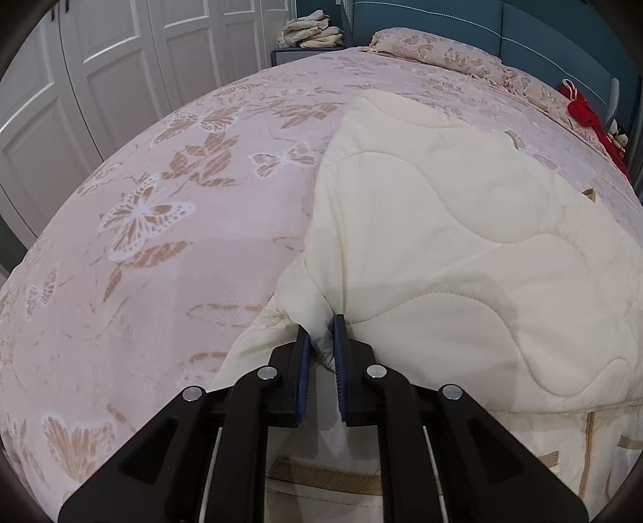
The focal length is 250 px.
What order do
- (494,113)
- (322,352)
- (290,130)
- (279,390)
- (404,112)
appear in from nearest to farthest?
(279,390) → (322,352) → (404,112) → (290,130) → (494,113)

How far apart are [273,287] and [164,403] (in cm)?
9.6

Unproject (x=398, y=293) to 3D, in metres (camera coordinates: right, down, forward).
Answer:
(0.038, 0.016, 0.121)

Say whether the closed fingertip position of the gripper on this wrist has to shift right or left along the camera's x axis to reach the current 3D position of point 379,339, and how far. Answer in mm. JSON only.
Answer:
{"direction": "right", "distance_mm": 29}

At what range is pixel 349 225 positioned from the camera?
130 mm

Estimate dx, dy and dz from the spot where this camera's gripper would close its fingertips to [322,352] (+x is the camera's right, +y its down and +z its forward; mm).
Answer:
(1, 8, -18)

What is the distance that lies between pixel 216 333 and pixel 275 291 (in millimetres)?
42

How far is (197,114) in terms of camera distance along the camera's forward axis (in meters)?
0.32

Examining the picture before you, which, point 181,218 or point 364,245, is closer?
point 364,245

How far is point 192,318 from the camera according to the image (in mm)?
129

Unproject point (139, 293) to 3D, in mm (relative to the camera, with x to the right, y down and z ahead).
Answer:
(-125, 22, 136)

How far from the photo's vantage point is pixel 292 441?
94 millimetres

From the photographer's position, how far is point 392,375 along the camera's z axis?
2.87 inches

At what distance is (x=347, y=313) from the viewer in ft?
0.40

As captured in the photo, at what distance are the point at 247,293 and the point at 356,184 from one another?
0.09m

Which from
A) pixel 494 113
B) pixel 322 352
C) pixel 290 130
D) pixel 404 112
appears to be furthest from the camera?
pixel 494 113

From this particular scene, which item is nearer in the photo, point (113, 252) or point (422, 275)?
point (422, 275)

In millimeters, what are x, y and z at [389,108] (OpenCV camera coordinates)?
(46, -105, 142)

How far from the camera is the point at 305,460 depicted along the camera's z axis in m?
0.09

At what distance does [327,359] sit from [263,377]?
4.7 cm

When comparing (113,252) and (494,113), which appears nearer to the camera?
(113,252)

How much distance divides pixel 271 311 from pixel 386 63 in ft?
3.02

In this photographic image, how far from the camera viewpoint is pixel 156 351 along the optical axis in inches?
4.52

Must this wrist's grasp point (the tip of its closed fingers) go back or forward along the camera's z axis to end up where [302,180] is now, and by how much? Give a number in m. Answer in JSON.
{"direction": "forward", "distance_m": 0.072}

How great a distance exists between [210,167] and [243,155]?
0.120 feet

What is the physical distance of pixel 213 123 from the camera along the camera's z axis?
0.945 ft

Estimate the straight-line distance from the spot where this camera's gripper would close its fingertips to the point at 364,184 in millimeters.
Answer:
81
